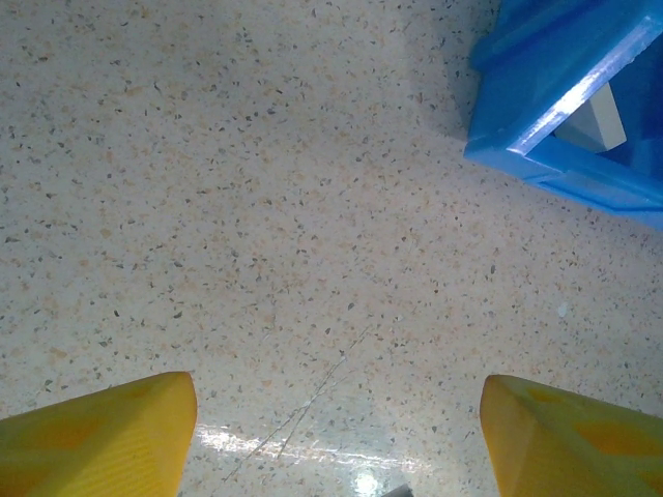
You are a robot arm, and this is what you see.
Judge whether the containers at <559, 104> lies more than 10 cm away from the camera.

Yes

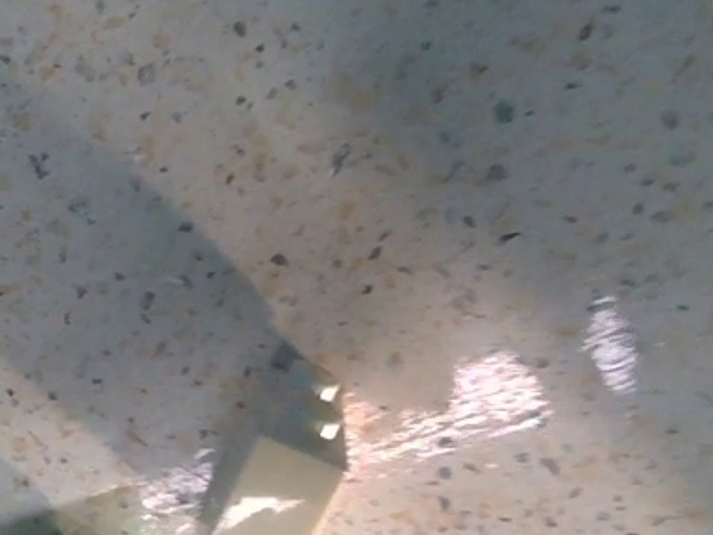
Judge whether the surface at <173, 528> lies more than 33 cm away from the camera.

No

